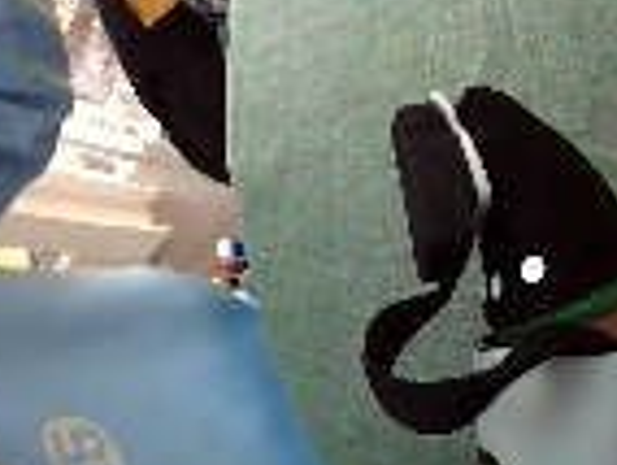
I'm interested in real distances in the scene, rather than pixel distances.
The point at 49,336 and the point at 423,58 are 27.7 centimeters apart.
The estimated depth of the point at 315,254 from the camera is 18.9 centimeters.
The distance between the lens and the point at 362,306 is 17.3 centimeters.
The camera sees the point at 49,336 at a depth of 18.7 centimeters.
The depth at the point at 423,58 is 14.5 centimeters.
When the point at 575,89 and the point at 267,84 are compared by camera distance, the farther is the point at 267,84.
